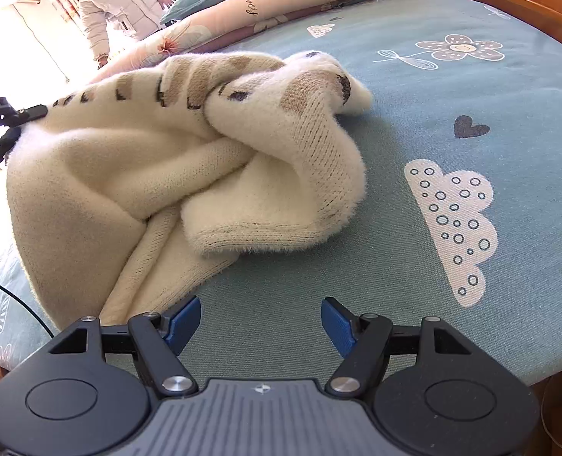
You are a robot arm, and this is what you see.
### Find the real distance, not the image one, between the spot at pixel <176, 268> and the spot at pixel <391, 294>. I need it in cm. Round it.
17 cm

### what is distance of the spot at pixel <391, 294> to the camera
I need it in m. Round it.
0.17 m

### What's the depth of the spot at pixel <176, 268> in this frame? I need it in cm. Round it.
22 cm

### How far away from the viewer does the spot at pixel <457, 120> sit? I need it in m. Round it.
0.23 m

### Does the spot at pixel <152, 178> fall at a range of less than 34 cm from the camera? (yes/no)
yes

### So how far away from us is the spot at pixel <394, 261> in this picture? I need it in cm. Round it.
18 cm

